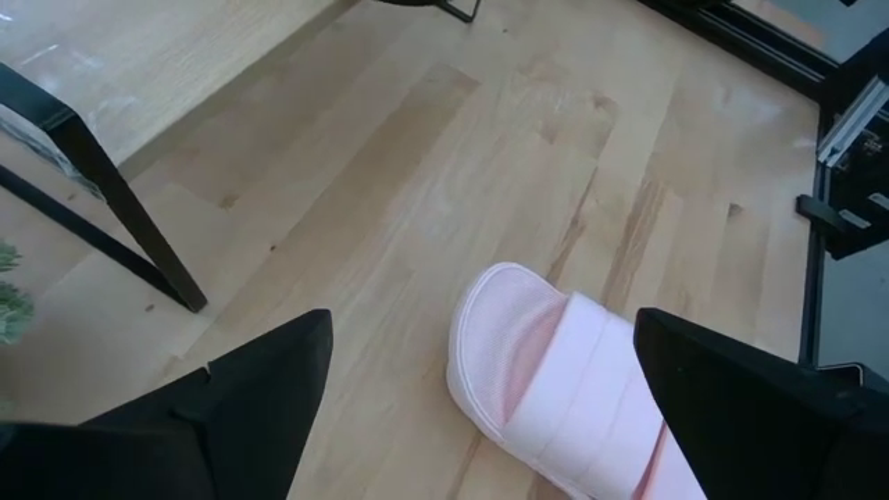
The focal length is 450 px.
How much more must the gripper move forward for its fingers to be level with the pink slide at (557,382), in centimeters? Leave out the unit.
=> 11
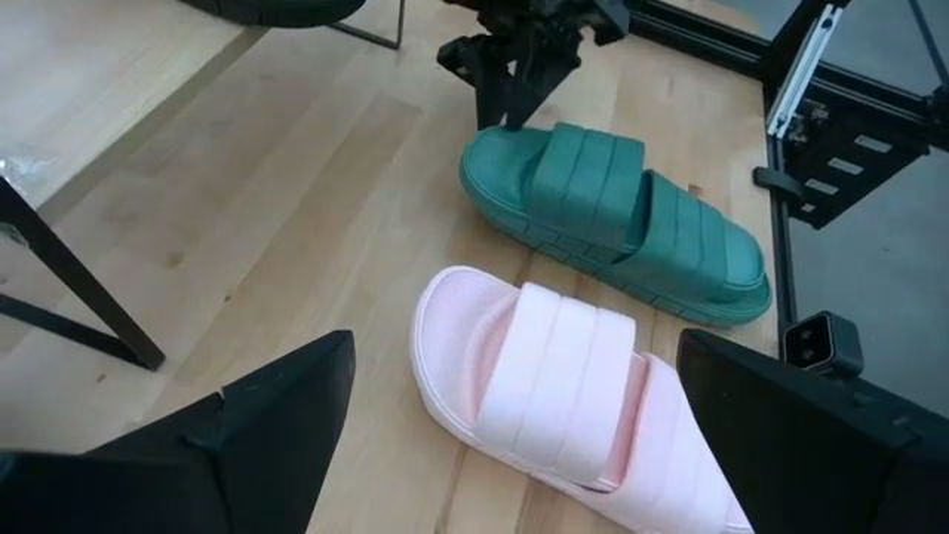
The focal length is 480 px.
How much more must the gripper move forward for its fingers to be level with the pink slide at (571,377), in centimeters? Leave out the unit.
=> 13
